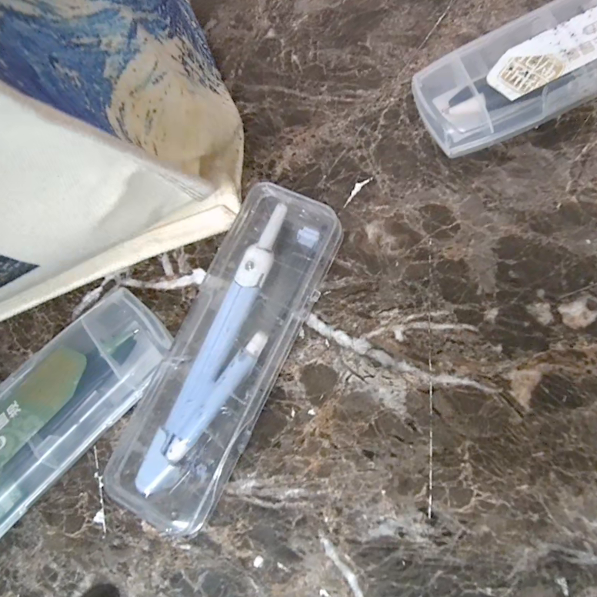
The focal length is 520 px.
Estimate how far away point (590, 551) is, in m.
0.188
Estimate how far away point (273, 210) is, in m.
0.228
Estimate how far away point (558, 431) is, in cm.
20.0
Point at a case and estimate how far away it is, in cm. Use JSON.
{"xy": [187, 435], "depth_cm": 21.2}
